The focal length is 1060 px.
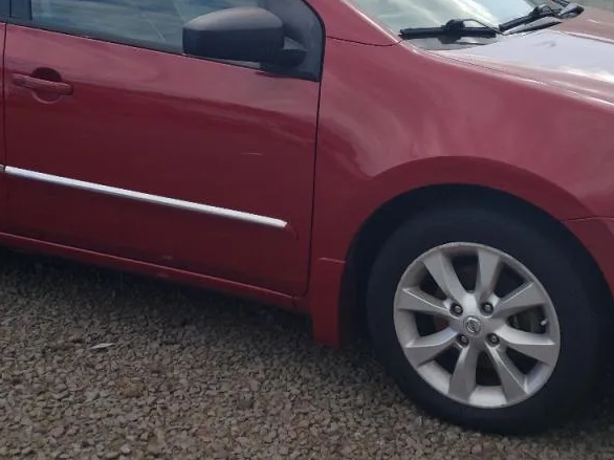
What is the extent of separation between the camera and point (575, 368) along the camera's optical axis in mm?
2854

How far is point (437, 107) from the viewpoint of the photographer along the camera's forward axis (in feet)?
9.57

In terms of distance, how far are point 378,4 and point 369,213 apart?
0.68 metres

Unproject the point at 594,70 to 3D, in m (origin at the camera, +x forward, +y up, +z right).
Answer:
(3.01, 0.46, 0.82)

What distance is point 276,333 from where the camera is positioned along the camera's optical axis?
373cm

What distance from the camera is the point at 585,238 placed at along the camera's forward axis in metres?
2.76

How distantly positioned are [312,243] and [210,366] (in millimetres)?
618

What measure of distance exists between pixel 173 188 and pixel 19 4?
920 mm

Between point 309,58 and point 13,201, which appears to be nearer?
point 309,58

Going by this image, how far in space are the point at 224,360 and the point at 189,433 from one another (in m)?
0.49

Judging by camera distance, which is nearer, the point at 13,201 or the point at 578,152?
the point at 578,152

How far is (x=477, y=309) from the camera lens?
2.94 meters

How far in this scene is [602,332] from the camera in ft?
9.37

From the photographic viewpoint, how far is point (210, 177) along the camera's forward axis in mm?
3254

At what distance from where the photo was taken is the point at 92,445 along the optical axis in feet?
9.75

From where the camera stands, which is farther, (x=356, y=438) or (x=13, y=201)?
(x=13, y=201)

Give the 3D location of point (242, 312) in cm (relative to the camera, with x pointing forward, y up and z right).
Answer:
(390, -30, -24)

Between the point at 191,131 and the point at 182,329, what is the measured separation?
0.83 m

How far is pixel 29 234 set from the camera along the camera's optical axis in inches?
147

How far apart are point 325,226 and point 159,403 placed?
2.42ft

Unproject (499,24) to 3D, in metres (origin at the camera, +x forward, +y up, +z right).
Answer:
(3.47, 0.68, 0.64)
